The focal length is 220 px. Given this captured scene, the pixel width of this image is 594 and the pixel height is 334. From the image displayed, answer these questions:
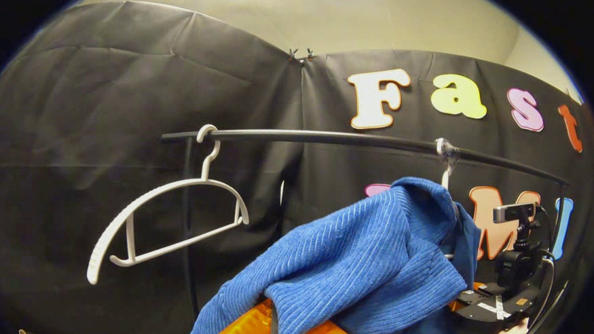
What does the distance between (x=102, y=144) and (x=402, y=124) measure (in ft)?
3.112

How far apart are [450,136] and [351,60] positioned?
62.7 cm

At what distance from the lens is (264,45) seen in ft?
2.907

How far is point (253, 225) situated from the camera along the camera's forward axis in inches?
30.44

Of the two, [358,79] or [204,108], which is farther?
[358,79]

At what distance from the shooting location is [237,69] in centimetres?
73.9

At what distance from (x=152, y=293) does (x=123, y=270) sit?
0.131 metres

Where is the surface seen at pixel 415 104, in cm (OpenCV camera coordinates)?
(46.4, -29.9, 74.2)

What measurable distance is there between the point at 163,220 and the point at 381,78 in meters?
1.012

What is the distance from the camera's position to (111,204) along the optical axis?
36.0 centimetres

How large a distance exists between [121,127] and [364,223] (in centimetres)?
55.5

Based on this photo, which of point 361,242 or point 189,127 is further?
point 189,127

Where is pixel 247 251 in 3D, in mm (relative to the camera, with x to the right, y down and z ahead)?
(-184, 354, 734)

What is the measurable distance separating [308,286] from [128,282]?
0.587 meters

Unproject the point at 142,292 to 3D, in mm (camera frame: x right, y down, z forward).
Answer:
(-432, 380, 392)

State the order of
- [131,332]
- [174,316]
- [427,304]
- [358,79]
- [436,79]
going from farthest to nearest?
1. [358,79]
2. [436,79]
3. [174,316]
4. [131,332]
5. [427,304]

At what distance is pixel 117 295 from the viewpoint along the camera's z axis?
32.2 cm

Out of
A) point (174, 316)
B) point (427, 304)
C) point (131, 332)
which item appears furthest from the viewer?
point (174, 316)

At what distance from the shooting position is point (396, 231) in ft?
0.376

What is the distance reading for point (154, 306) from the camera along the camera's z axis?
406 mm

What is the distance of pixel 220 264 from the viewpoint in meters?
0.626

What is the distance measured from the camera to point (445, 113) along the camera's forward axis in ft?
2.167

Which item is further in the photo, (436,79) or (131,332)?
(436,79)
